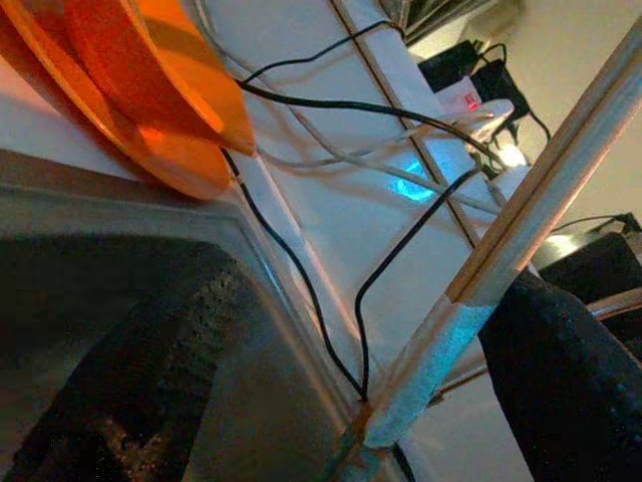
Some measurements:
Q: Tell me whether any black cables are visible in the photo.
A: Yes, several black cables run across the white surface.
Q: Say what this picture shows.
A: A tilted view shows dark gripper fingers near a grey recessed area, with a bright orange curved object, cables on a white surface, and a long pole-like bar crossing the right side.
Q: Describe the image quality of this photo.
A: The photo is grainy and somewhat soft, with dark shadowed areas and a few bright spots of light.
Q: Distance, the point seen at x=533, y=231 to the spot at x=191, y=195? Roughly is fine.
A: about 25 cm
